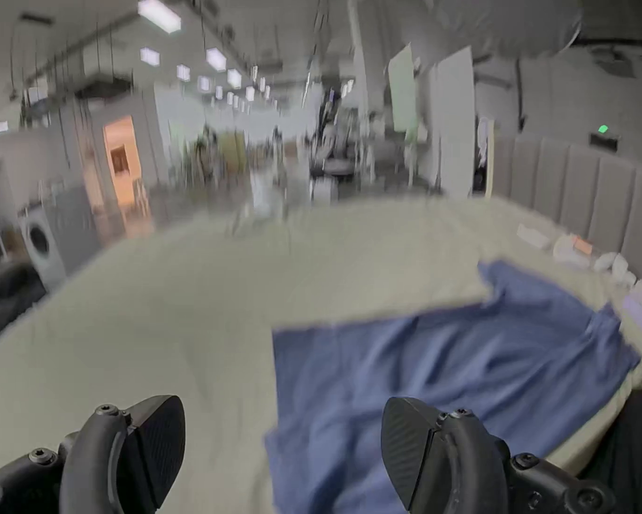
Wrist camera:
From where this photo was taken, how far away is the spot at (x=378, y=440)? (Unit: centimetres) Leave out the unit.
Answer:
24.7
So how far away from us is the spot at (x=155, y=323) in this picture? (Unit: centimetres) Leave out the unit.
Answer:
44.8
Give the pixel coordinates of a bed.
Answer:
(x=145, y=336)
